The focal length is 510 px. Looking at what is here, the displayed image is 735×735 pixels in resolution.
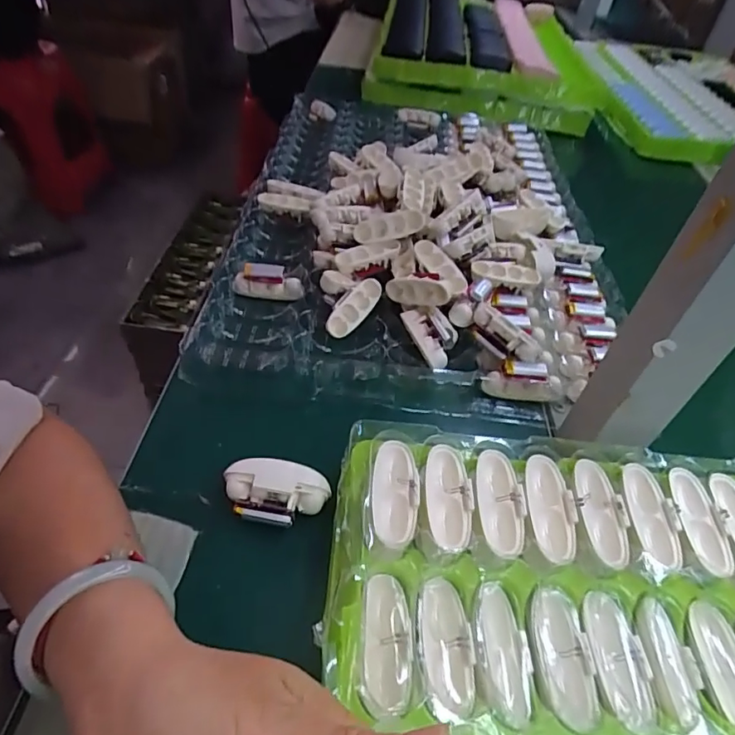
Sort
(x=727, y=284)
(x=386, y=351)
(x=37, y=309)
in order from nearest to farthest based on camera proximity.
(x=727, y=284)
(x=386, y=351)
(x=37, y=309)

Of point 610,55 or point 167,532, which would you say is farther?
point 610,55

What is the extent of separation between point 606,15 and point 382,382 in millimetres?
1660

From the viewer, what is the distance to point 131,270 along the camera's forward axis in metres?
1.670

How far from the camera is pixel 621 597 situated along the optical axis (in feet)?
0.944

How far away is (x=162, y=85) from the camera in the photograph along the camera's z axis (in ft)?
6.960

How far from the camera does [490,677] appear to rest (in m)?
0.257

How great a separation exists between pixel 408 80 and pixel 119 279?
1239 millimetres

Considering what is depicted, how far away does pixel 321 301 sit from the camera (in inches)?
18.55

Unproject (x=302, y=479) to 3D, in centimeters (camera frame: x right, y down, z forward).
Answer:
(-4.0, 6.9, 31.6)

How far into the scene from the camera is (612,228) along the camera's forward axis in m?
0.940

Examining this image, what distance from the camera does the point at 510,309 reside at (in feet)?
1.537

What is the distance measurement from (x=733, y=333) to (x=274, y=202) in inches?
17.24

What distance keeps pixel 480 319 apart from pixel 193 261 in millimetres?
1141

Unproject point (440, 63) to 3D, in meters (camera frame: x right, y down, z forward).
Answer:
(0.117, -0.489, 0.818)

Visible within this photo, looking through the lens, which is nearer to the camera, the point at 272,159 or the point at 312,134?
the point at 272,159

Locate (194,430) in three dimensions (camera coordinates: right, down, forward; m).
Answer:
(-0.124, 0.045, 0.364)

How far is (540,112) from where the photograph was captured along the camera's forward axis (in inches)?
34.32

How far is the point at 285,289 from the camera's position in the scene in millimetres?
467

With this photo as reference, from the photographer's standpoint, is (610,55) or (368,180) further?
(610,55)

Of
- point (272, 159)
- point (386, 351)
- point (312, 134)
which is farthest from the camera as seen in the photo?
point (312, 134)

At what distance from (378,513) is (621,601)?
14.5 cm

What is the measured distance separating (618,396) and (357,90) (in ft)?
2.958
